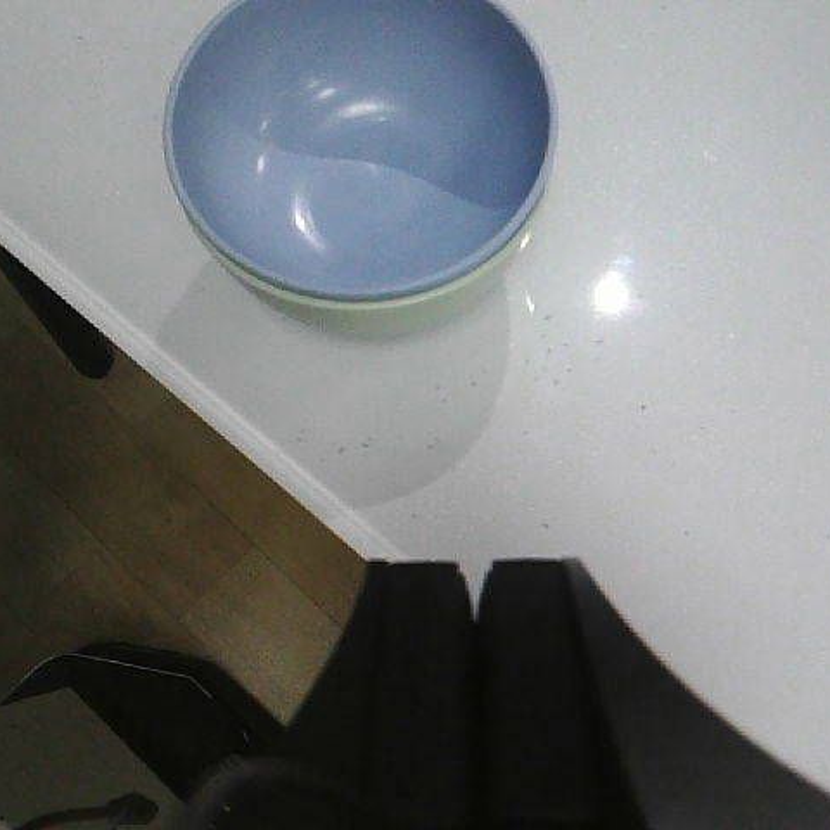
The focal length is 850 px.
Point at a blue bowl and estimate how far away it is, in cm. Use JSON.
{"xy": [358, 146], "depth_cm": 36.3}
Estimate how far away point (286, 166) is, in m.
0.354
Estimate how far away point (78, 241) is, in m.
0.366
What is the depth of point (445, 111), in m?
0.346
